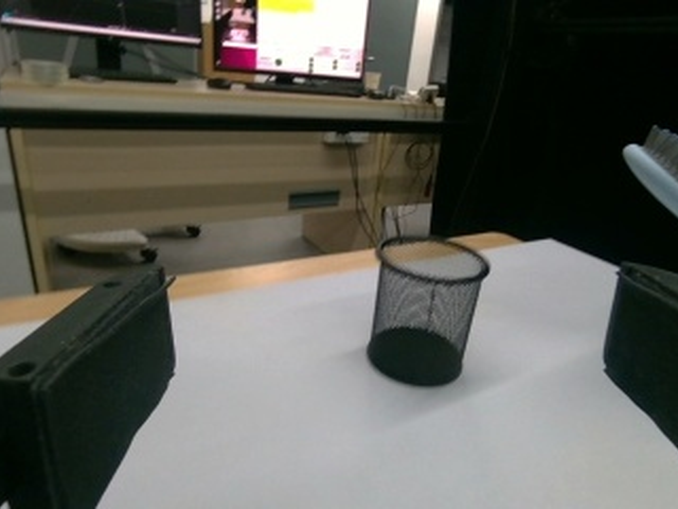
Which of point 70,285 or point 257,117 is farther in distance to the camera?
point 70,285

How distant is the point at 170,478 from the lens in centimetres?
26.7

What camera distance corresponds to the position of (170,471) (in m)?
0.27

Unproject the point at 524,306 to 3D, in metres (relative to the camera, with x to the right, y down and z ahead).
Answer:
(0.208, 0.058, 0.515)

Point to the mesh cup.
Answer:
(426, 308)

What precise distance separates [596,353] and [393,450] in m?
0.25

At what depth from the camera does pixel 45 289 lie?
1.34 meters

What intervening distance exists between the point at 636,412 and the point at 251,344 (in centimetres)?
31.8

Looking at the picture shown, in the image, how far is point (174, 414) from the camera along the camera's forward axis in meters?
0.31

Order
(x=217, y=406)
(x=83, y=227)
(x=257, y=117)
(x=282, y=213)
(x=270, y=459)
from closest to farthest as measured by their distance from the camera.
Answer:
(x=270, y=459) → (x=217, y=406) → (x=257, y=117) → (x=83, y=227) → (x=282, y=213)

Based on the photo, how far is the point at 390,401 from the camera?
0.35 meters

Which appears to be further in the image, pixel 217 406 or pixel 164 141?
pixel 164 141

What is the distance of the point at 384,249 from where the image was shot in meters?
0.38

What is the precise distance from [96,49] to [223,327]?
1.62 meters

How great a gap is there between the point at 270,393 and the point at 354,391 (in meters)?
0.07

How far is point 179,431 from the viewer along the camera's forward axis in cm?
30.0

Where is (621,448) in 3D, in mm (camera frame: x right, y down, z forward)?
(200, 137, 321)

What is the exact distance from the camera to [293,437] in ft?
1.00
